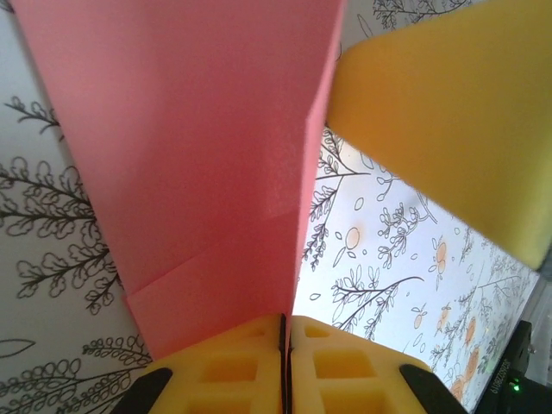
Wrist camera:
The range from the camera to the spot at column 125, row 371 is 7.7 centimetres.
As far as I can tell, the spot at column 240, row 40 is 8.0 centimetres from the camera.
The depth of the spot at column 178, row 147 is 7.6 centimetres.
